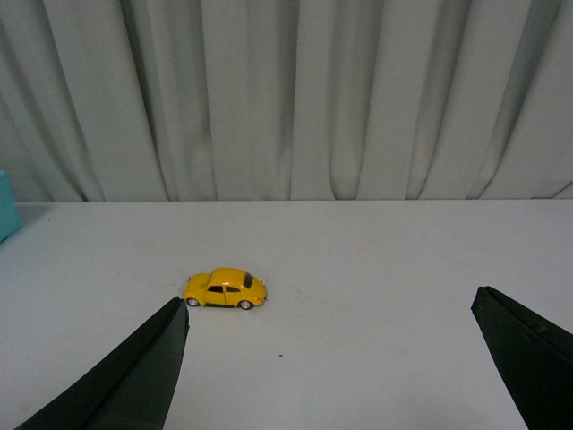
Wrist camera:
| the yellow beetle toy at pixel column 225, row 288 camera range (mm) | 414 |
| the spot at column 266, row 64 distance from lens (mm) | 515 |
| camera depth of the spot at column 96, row 375 (mm) | 70 |
| estimated depth of the spot at column 54, row 253 (mm) | 566 |
| front-most of the spot at column 226, row 375, the spot at column 483, row 207 | spot at column 226, row 375 |
